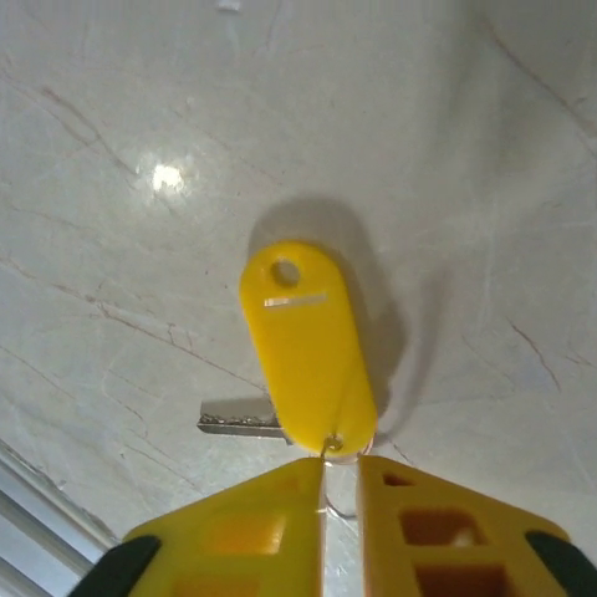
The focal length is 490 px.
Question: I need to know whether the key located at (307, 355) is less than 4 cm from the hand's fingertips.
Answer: yes

